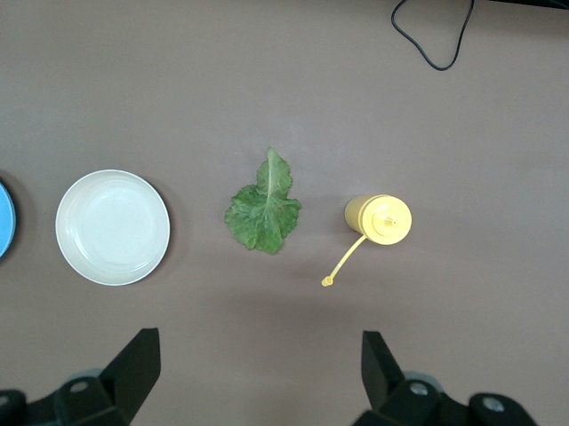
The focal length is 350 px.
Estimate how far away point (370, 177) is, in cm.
58.9
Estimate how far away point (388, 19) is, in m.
0.574
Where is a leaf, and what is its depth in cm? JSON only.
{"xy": [261, 216], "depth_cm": 57.9}
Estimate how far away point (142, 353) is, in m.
0.132
